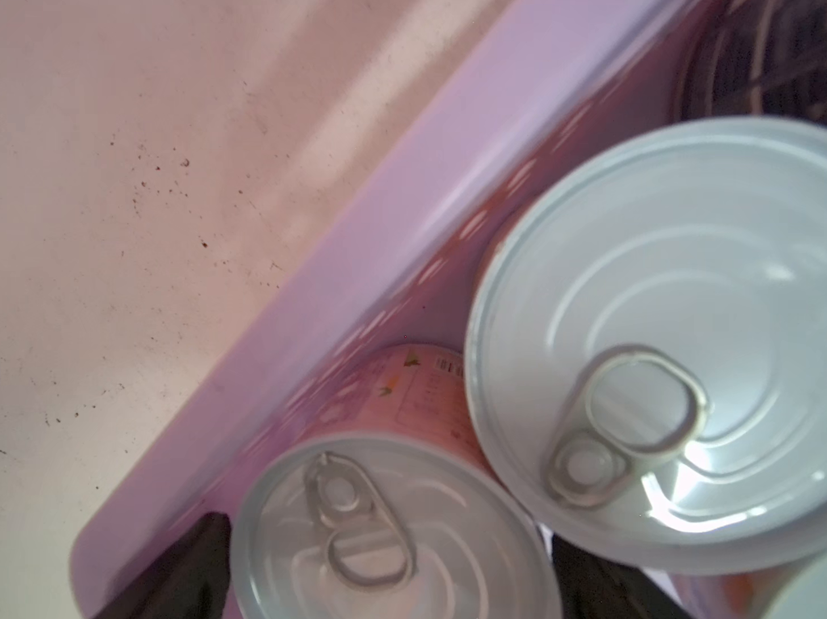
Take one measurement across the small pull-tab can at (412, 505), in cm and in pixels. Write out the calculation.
Real size ≈ 6.1 cm
Opposite edges: (239, 505), (519, 505)
Size in pixels = 519 - 239 = 280 px
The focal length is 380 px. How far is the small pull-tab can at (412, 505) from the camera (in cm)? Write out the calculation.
Depth = focal length * real size / size in pixels = 380 * 6.1 / 280 = 8.3 cm
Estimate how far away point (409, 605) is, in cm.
8.7
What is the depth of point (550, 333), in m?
0.071
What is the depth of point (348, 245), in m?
0.056
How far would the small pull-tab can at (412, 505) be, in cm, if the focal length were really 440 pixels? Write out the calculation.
Depth = focal length * real size / size in pixels = 440 * 6.1 / 280 = 9.6 cm
